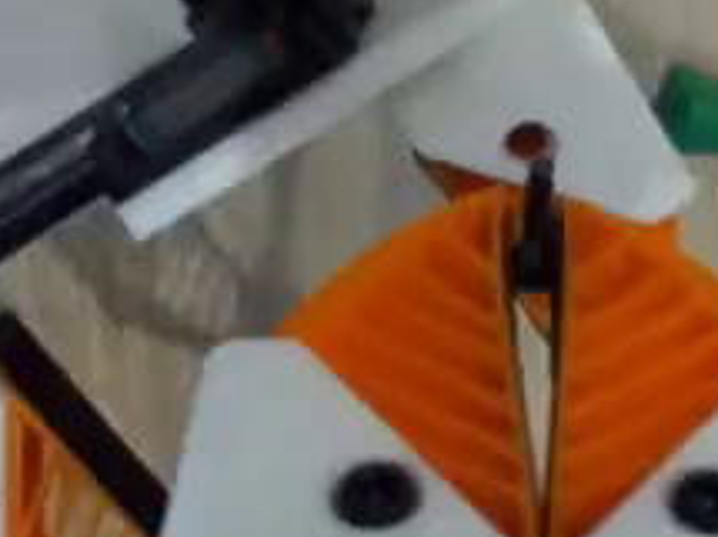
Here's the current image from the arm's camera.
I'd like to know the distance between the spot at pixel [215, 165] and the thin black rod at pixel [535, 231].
roughly 0.06 metres
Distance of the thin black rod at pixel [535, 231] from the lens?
roughly 0.18 metres
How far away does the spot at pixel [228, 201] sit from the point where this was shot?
roughly 0.41 metres
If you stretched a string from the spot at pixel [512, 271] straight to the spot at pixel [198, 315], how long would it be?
roughly 0.26 metres
